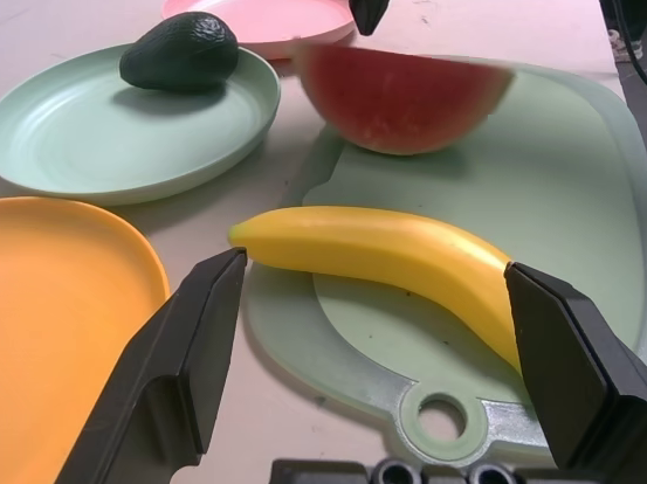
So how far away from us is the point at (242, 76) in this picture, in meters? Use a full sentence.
The point at (242, 76) appears at a camera distance of 0.373 m.
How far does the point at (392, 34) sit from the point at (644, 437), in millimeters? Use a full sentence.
The point at (644, 437) and the point at (392, 34) sit about 451 mm from each other.
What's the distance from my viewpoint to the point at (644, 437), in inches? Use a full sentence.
Along the camera's viewing axis, the point at (644, 437) is 2.9 in out.
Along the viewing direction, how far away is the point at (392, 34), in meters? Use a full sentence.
Relative to the camera, the point at (392, 34) sits at a depth of 0.456 m.
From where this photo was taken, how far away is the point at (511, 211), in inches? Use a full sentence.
The point at (511, 211) appears at a camera distance of 10.6 in.
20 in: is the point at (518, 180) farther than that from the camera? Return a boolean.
False
